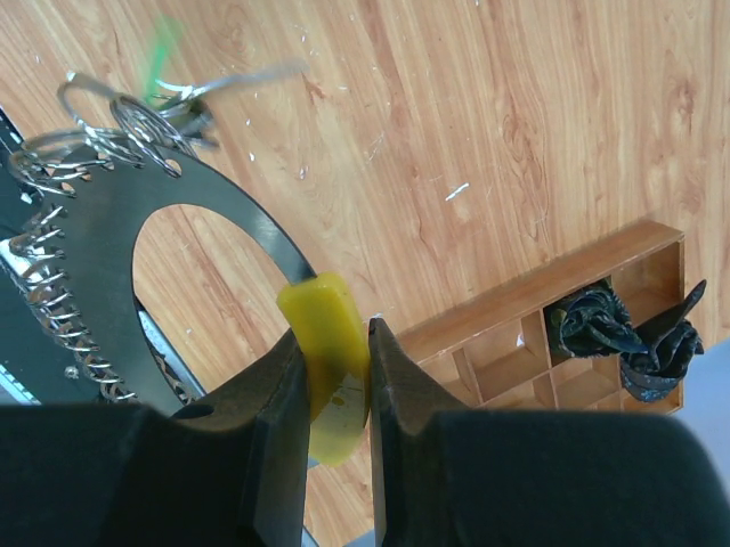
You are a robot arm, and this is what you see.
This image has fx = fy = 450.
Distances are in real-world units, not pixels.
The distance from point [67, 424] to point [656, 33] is 530 millimetres.
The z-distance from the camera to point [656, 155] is 461 millimetres.
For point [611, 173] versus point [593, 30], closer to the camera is point [593, 30].
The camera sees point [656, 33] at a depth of 407 millimetres.
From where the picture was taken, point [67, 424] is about 33 millimetres away.
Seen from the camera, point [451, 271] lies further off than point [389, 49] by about 97 millimetres.
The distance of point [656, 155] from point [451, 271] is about 252 millimetres.
